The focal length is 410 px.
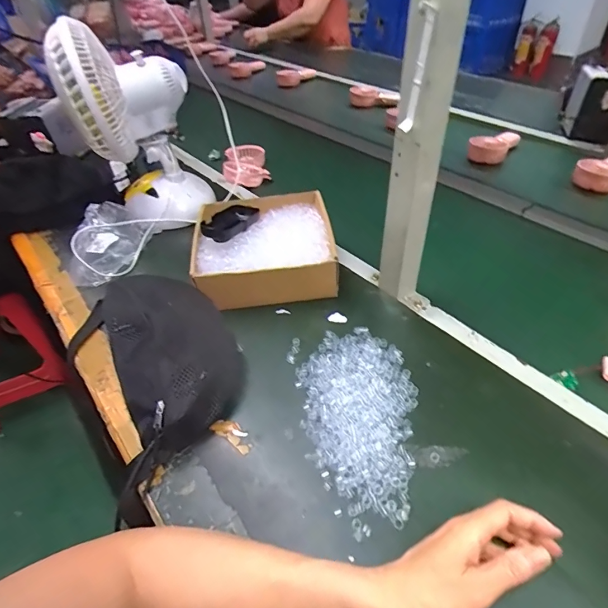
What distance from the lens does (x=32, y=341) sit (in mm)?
1197

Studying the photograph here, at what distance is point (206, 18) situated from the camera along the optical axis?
2.02m

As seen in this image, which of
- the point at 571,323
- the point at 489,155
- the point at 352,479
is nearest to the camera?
the point at 352,479

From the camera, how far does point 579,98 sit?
1017 millimetres

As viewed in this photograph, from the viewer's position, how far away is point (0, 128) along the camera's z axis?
0.90 m

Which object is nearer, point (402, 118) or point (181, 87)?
point (402, 118)

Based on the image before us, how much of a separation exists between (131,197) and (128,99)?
6.94 inches

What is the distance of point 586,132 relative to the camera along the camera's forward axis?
1011 millimetres

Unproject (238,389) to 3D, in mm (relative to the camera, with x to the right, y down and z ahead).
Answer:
(-76, 100, 484)

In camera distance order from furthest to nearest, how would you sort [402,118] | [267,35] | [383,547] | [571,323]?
[267,35]
[571,323]
[402,118]
[383,547]

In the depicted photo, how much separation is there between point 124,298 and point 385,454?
405mm

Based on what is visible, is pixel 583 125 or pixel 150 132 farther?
pixel 583 125

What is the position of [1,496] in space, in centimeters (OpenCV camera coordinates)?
(-104.3, 66.5, 142.7)

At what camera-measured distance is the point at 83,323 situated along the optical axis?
1.968 feet

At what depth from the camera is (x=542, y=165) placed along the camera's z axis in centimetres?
101.7

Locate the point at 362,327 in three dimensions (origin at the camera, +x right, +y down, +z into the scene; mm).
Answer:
(79, 32, 556)

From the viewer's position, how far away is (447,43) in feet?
1.33

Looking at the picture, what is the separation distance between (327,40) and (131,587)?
7.187ft

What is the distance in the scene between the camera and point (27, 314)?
3.614 ft

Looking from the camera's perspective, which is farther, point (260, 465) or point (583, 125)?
point (583, 125)

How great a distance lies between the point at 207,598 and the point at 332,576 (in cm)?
9.4

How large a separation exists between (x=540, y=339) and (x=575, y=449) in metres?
0.33

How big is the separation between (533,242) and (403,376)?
39.2 centimetres
